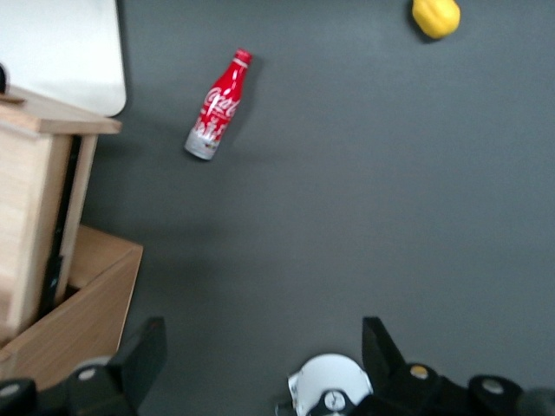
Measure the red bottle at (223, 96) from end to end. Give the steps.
True span ≈ 19.4 cm
Endpoints: (195, 154), (246, 51)
Apparent span = √((246 − 195)² + (154 − 51)²) = 115 px
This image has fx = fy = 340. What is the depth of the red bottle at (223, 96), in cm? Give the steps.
Distance = focal length × true span / apparent span = 340 × 19.4 / 115 = 57.4 cm
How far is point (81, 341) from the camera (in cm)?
54.9
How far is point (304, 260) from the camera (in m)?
0.688
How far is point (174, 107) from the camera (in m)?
0.607
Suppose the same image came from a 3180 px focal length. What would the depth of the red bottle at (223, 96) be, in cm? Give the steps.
Distance = focal length × true span / apparent span = 3180 × 19.4 / 115 = 536.5 cm
